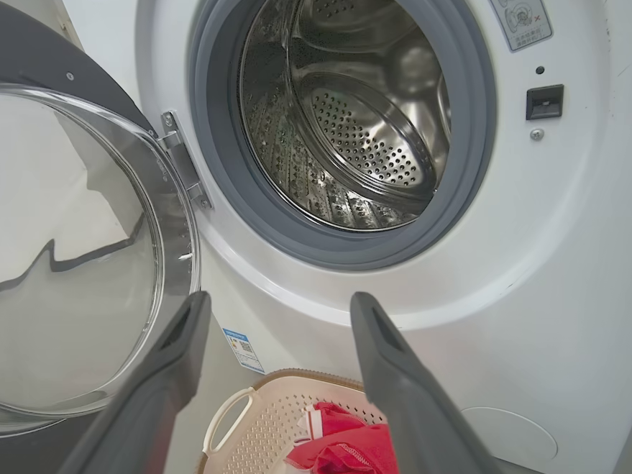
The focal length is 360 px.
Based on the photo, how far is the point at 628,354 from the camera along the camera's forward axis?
290 mm

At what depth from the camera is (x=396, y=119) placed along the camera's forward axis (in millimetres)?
610

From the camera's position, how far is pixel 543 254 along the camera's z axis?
28.5cm

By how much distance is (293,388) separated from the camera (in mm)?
489

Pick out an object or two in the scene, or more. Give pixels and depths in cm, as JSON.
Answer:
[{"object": "basket", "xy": [248, 432], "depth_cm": 45.6}]

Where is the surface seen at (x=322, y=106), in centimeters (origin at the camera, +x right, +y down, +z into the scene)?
(1.1, -22.7, 62.7)

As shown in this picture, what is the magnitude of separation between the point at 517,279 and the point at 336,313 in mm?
209

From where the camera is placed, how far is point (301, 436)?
0.478 metres

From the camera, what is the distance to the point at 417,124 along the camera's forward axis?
604 millimetres

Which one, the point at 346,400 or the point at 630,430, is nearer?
the point at 630,430

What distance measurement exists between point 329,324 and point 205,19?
364mm

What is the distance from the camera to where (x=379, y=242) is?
0.394m

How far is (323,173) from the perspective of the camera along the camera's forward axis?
66.3 cm

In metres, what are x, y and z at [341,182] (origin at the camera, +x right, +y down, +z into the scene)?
(0.047, -0.100, 0.675)

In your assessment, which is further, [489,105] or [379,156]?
[379,156]

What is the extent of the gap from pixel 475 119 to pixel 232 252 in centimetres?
33.4

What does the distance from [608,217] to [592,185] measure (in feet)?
0.081
